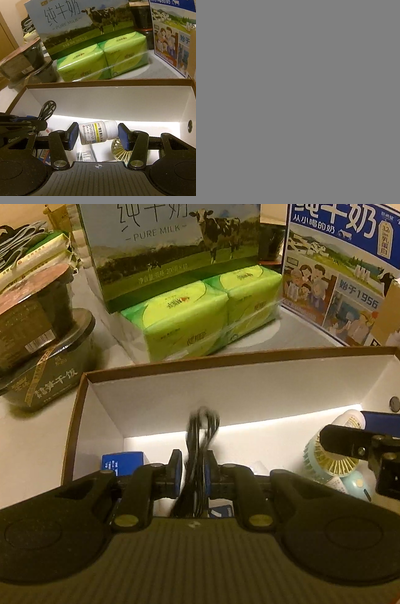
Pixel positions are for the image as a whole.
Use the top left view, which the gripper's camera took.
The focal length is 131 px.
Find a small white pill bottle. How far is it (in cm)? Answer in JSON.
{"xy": [97, 132], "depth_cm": 12.4}
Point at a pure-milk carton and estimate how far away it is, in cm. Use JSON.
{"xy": [79, 17], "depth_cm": 30.5}
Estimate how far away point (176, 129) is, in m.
0.22
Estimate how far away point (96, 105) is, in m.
0.25
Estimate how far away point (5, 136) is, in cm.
10.9
